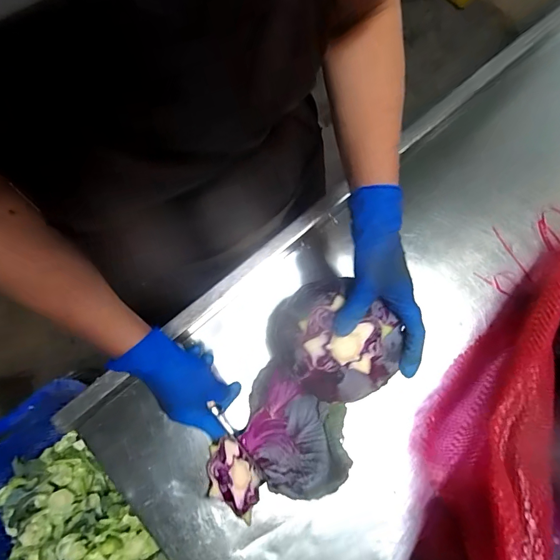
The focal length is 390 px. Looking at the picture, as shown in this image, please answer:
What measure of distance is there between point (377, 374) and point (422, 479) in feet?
0.659

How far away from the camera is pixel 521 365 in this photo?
0.416 m

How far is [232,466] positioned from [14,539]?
732 millimetres

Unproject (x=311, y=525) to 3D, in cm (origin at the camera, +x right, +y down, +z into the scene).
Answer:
(3.8, 29.9, 47.0)

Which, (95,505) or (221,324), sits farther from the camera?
(95,505)

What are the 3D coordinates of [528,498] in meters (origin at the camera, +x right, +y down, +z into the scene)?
(0.239, 0.210, 0.371)

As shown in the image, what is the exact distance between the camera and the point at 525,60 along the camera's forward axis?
609mm

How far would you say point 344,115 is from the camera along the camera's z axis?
0.386 m

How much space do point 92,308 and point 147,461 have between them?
0.232 meters

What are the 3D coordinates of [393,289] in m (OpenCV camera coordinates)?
(0.113, 0.009, 0.384)

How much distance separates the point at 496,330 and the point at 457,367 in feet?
0.257

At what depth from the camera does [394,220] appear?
0.382 meters

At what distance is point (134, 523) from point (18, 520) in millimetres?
277

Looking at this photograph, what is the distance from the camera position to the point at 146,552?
77.5 centimetres

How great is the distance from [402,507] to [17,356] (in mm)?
1259

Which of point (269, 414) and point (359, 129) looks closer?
point (359, 129)

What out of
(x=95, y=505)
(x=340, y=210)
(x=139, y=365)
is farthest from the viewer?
(x=95, y=505)

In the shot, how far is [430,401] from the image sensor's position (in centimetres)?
52.2

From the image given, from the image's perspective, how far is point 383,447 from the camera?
516 mm

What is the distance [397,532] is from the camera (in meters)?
0.475

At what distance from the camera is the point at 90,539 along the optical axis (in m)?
0.770

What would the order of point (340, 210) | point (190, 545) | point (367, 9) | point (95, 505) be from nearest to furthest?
1. point (367, 9)
2. point (190, 545)
3. point (340, 210)
4. point (95, 505)

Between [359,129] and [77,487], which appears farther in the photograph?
[77,487]
